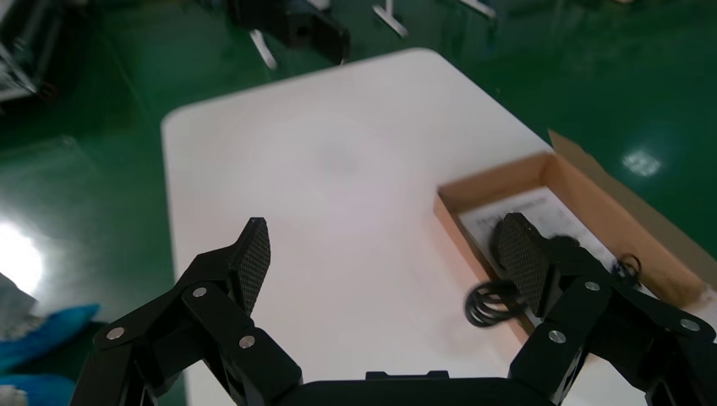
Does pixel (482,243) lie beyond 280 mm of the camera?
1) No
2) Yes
2)
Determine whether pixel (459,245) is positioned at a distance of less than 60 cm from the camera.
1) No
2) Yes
2)
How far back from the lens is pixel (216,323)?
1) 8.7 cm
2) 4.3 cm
1)
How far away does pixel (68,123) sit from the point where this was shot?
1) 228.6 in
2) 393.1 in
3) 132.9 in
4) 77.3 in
4)
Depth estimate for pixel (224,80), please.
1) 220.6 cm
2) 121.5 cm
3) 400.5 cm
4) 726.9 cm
1)
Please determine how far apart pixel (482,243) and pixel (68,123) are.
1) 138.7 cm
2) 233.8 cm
2)
